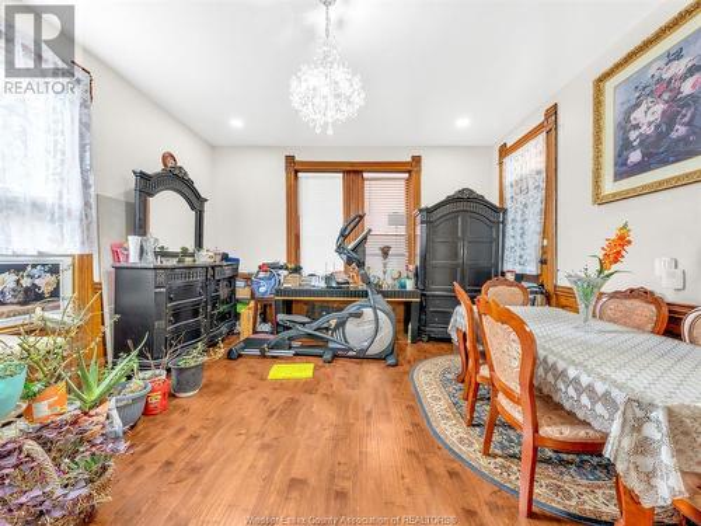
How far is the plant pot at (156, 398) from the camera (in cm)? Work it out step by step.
Endpoints: (160, 376), (154, 415)
Physical size ≈ 27.9 cm
Size in pixels = sqrt((160 - 154)^2 + (415 - 376)^2) = 39 px
Focal length ≈ 310 px
Depth = focal length * physical size / size in pixels = 310 * 27.9 / 39 = 221.8 cm
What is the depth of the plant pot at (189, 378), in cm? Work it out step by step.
Endpoints: (187, 365), (187, 397)
Physical size ≈ 24.9 cm
Size in pixels = 397 - 365 = 32 px
Depth = focal length * physical size / size in pixels = 310 * 24.9 / 32 = 241.2 cm
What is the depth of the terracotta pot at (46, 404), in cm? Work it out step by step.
Endpoints: (23, 414), (68, 394)
Physical size ≈ 23.8 cm
Size in pixels = sqrt((68 - 23)^2 + (414 - 394)^2) = 49 px
Depth = focal length * physical size / size in pixels = 310 * 23.8 / 49 = 150.6 cm
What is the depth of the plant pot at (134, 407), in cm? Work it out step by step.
Endpoints: (139, 380), (124, 429)
Physical size ≈ 32.1 cm
Size in pixels = sqrt((139 - 124)^2 + (429 - 380)^2) = 51 px
Depth = focal length * physical size / size in pixels = 310 * 32.1 / 51 = 195.1 cm
